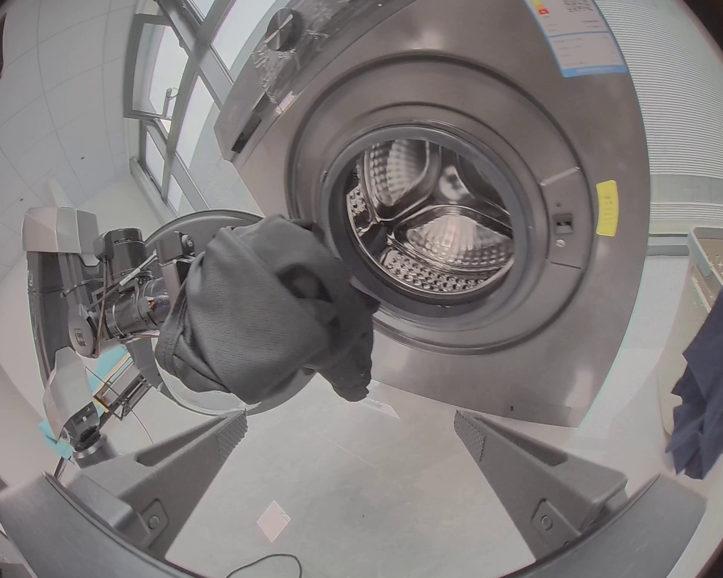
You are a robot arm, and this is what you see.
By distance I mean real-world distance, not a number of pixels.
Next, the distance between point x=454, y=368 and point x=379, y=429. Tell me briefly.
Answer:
roughly 301 millimetres
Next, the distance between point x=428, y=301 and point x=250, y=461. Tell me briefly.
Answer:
roughly 795 millimetres
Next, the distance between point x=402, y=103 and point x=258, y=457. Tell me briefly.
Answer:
roughly 968 millimetres
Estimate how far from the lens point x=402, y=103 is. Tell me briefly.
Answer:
Estimated at 196 millimetres.
